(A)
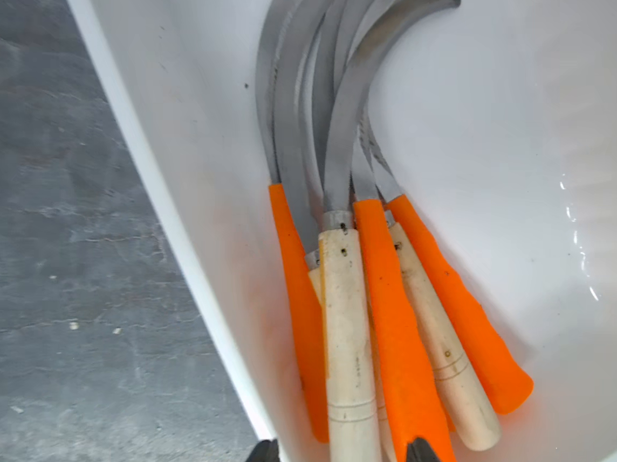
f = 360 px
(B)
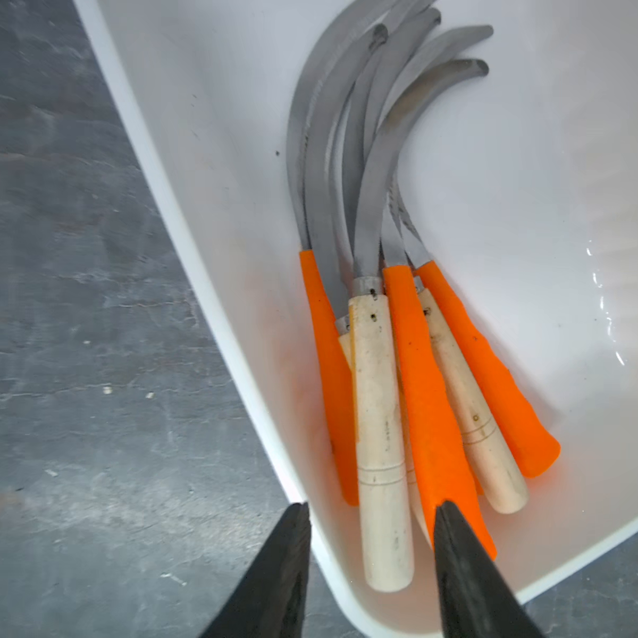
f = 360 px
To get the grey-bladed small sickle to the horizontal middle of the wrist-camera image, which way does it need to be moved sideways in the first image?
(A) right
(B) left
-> (B)
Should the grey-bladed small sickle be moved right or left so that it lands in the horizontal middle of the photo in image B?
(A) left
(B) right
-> (A)
